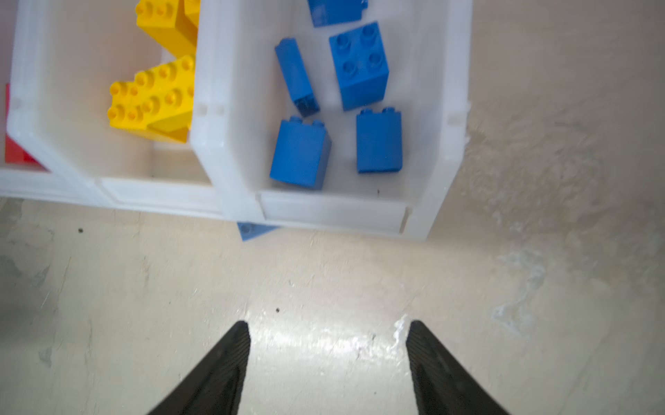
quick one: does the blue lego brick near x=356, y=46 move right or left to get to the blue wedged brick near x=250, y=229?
Left
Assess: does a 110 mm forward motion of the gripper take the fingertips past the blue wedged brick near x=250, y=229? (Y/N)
Y
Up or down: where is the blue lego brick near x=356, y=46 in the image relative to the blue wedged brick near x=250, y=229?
Up
